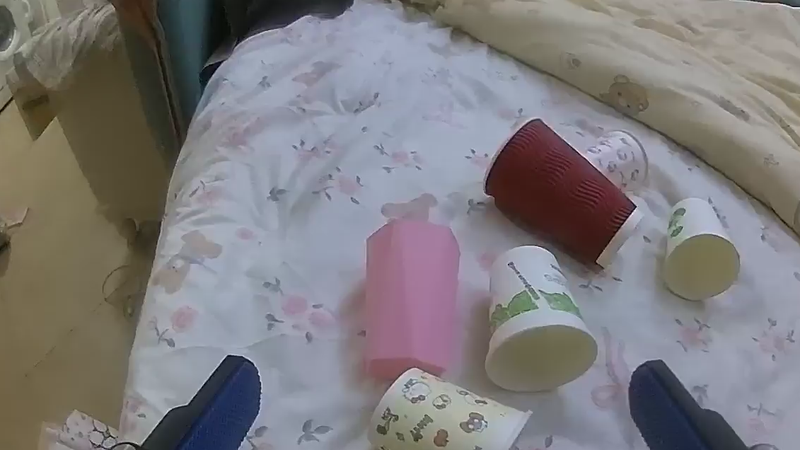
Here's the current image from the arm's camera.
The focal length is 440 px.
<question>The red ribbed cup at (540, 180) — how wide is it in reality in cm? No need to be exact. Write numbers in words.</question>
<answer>Eight centimetres.</answer>
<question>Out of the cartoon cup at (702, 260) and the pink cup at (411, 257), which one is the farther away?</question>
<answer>The cartoon cup.</answer>
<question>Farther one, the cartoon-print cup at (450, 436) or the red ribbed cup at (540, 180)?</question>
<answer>The red ribbed cup.</answer>
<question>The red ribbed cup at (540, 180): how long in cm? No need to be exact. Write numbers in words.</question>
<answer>Thirteen centimetres.</answer>
